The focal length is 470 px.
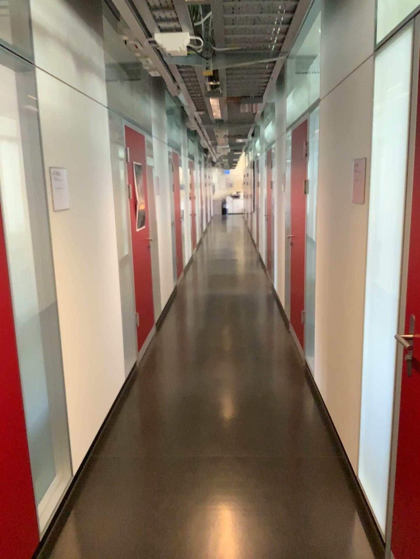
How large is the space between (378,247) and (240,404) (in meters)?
1.89

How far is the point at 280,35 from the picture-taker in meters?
2.27

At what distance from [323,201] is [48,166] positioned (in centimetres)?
180

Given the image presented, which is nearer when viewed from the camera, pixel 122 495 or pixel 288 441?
pixel 122 495

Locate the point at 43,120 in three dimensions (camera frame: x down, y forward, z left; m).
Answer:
(-0.71, 2.18, 0.77)

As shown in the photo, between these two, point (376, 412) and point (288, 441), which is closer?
point (376, 412)

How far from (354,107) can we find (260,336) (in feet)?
9.56

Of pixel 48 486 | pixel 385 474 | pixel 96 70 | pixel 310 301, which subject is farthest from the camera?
pixel 310 301

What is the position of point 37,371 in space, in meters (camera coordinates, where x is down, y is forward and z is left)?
(0.47, 2.23, 0.82)

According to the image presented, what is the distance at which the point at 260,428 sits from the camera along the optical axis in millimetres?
3098

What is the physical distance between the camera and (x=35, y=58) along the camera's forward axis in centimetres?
212

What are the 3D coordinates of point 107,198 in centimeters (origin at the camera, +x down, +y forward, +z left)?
(-54, 336, 73)

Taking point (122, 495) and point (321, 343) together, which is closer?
point (122, 495)

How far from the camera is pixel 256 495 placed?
2428mm

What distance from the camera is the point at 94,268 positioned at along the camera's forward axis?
2949 mm

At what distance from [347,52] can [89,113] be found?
5.07ft

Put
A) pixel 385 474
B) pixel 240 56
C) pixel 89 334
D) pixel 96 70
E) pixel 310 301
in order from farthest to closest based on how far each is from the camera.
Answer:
pixel 310 301 → pixel 96 70 → pixel 89 334 → pixel 240 56 → pixel 385 474

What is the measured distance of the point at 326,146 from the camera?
307 cm

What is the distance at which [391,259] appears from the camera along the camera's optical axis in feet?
6.24

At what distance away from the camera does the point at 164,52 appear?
2.51 meters

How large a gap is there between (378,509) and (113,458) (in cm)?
149

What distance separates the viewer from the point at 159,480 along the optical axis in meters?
2.57

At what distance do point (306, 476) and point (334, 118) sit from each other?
6.80ft
